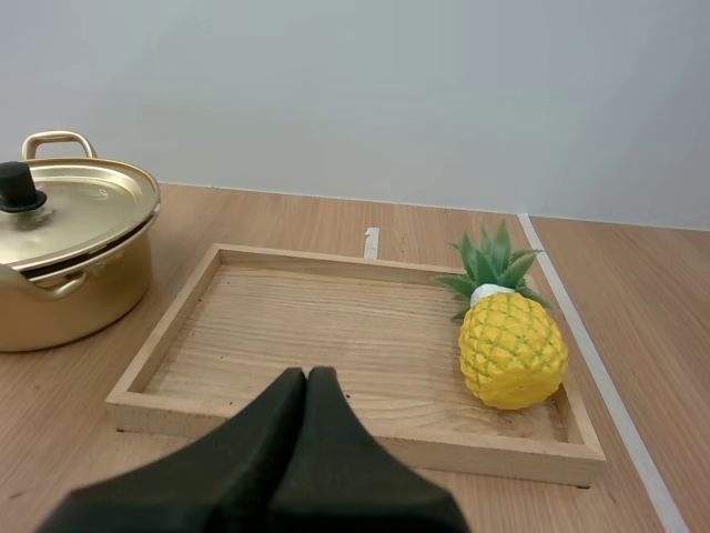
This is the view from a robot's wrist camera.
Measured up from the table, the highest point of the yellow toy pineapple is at 0.068 metres.
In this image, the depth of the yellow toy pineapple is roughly 0.221 metres.
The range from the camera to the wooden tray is 0.307 metres.
